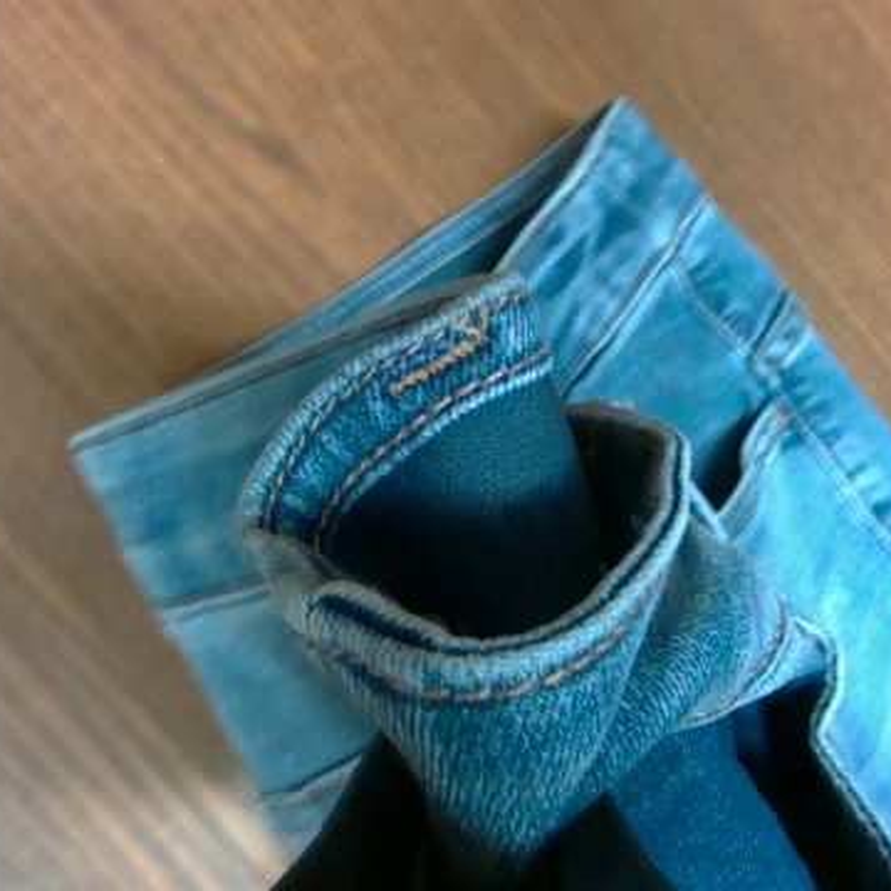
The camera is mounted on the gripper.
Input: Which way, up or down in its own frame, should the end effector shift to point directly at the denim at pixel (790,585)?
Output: Move the gripper down.
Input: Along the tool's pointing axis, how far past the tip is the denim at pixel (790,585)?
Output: Still 0.143 metres.
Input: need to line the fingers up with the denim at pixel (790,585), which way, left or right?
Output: Right.
